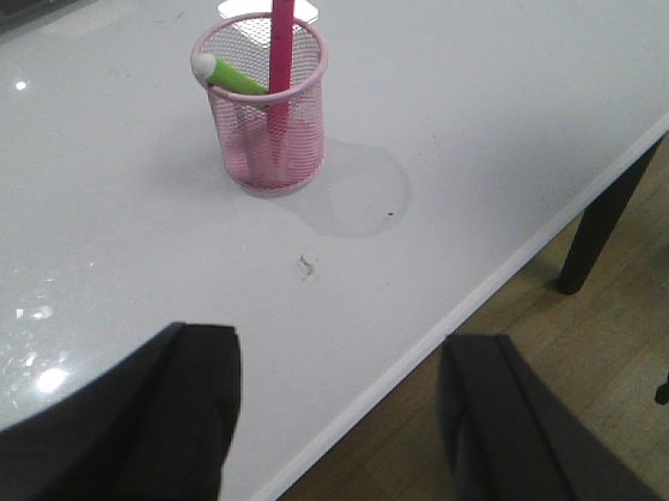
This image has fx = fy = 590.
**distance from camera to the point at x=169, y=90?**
503 millimetres

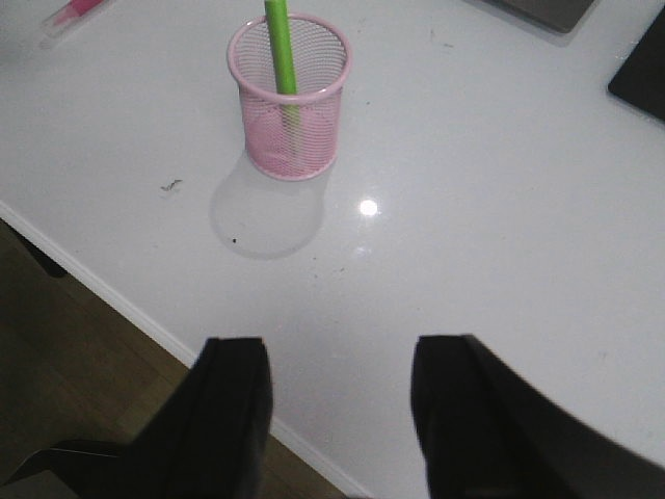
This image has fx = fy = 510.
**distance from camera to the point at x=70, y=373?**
1139 millimetres

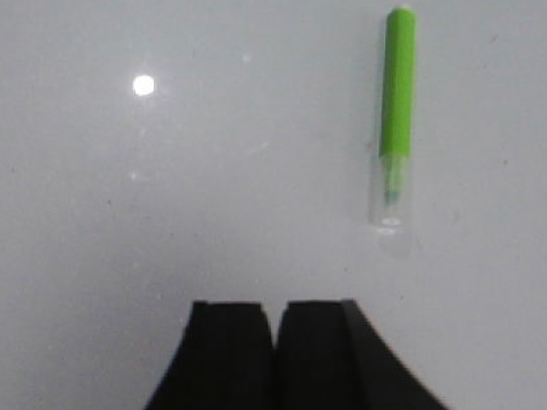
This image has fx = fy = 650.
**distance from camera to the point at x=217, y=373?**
95 millimetres

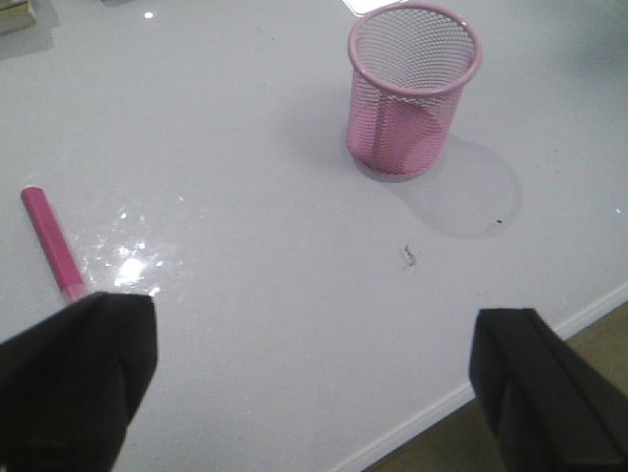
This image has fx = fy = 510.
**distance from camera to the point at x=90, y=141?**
429 millimetres

